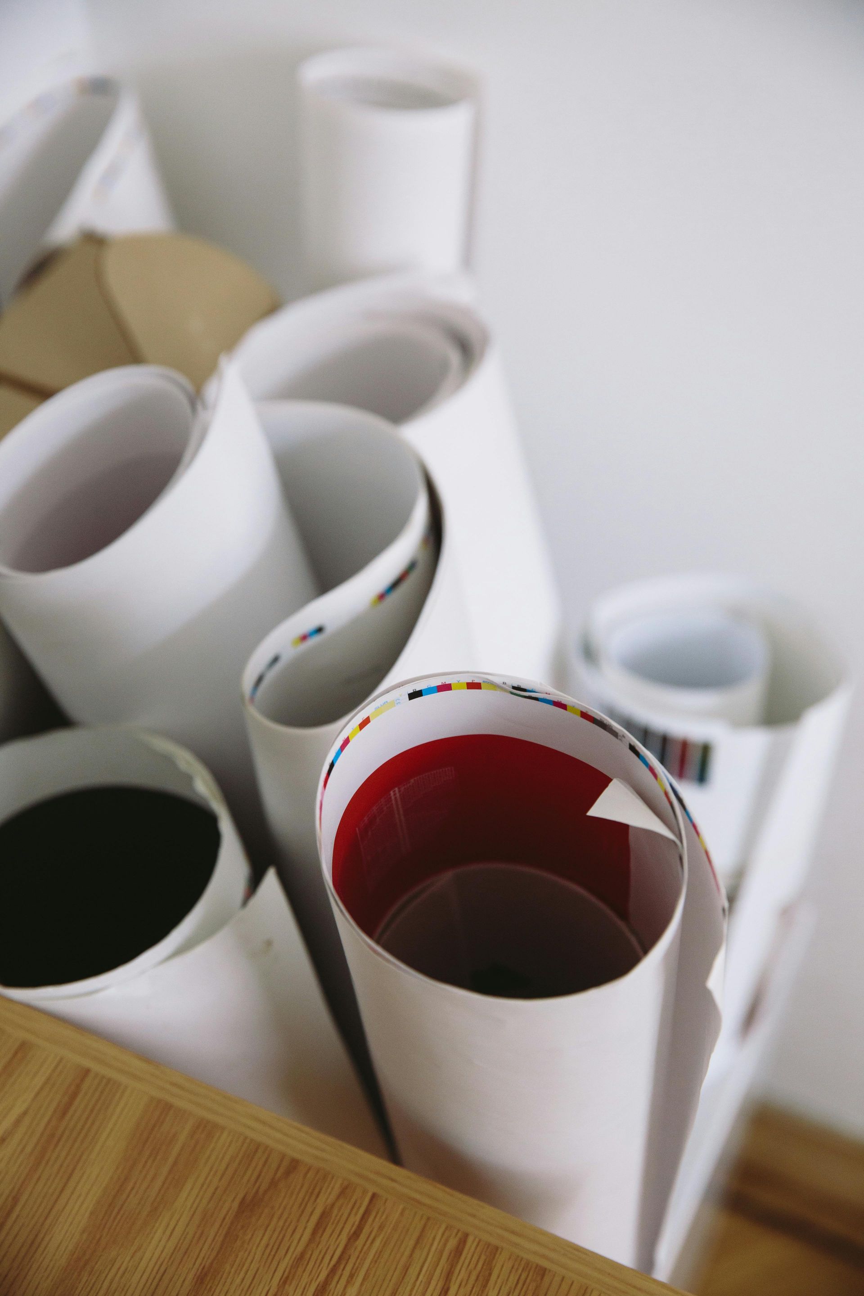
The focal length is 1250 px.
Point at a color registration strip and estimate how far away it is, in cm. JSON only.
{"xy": [670, 749], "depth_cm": 45.1}
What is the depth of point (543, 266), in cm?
48.3
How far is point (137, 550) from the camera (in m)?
0.285
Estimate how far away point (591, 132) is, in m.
0.442
